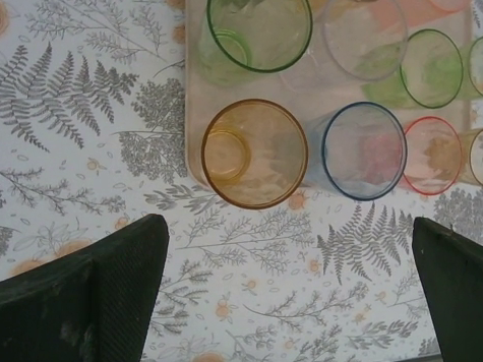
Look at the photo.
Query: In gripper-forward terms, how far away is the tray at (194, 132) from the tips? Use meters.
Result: About 0.221 meters
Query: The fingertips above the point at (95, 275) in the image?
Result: Yes
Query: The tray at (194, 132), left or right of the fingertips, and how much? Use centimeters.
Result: 9.9 centimeters left
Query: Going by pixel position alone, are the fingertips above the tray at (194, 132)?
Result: No
